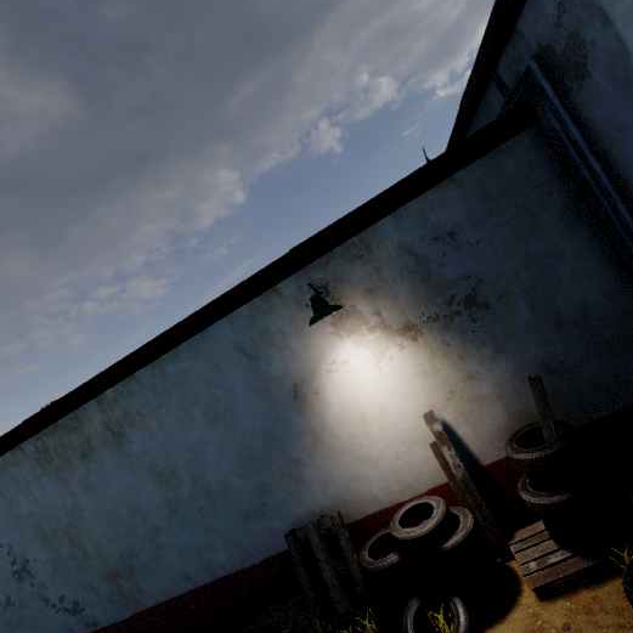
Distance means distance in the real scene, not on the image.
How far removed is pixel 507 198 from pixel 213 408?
4528 mm

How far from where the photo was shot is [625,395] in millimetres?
4297

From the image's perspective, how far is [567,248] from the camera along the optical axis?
429cm

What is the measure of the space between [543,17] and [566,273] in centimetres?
244

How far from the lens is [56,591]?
6263mm

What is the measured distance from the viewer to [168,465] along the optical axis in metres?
5.61

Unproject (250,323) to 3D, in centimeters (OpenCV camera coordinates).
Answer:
(-87, 10, 516)

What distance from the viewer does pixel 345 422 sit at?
4992 millimetres

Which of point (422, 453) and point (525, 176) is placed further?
point (422, 453)

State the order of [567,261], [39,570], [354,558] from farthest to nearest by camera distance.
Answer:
[39,570] → [354,558] → [567,261]

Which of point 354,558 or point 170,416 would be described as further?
point 170,416

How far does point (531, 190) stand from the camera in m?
4.32

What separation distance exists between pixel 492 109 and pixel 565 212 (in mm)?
1796

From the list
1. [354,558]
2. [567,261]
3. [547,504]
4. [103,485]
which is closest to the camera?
[547,504]

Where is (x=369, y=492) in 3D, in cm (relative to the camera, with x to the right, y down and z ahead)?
(69, 226, 500)

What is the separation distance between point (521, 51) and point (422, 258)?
2.20 metres

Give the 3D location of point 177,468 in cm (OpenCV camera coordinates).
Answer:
(-199, 219, 558)

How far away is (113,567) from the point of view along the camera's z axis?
5978mm

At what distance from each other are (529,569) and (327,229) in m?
4.16

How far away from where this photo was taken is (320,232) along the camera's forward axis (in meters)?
4.77

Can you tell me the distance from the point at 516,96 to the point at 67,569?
9.02 m

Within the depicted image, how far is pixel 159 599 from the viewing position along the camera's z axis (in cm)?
584

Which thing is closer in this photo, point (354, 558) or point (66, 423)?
point (354, 558)
